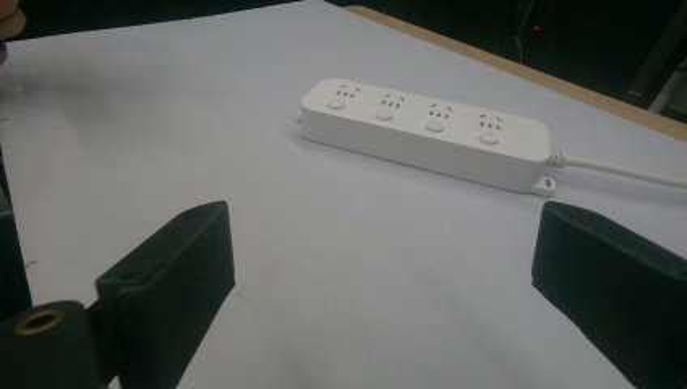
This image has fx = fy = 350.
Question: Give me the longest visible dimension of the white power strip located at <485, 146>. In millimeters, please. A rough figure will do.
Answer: 191 mm

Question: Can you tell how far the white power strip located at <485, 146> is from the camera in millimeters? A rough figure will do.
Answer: 262 mm

